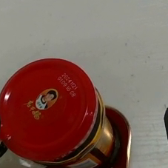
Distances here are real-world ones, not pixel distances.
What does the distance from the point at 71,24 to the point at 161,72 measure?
130mm

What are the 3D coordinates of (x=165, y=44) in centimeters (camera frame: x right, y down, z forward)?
(9.2, -4.5, 32.7)

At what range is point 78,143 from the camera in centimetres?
16.9

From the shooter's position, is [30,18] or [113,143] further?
[30,18]

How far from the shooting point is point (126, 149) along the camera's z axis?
272 millimetres

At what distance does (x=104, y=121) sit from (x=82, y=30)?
0.18 meters

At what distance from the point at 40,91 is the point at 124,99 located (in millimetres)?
149

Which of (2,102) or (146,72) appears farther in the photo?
(146,72)

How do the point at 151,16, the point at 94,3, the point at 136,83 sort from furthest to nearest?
the point at 94,3 > the point at 151,16 > the point at 136,83

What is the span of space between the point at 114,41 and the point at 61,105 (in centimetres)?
18.7

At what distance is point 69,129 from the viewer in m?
0.17

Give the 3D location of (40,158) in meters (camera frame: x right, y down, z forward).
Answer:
(-0.025, 0.043, 0.170)

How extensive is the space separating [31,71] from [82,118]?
4.8 centimetres

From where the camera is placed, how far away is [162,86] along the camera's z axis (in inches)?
12.14

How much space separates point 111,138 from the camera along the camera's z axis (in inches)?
9.71

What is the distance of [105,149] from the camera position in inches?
9.22

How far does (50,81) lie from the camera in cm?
18.4

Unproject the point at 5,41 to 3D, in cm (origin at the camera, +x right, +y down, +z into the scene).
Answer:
(-10.3, -5.5, 38.3)

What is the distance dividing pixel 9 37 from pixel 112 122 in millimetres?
188

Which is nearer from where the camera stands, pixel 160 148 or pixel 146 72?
pixel 160 148

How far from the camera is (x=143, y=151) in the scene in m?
0.29

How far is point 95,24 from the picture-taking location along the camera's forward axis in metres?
0.36

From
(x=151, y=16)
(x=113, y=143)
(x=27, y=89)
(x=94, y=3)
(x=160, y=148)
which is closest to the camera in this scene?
(x=27, y=89)
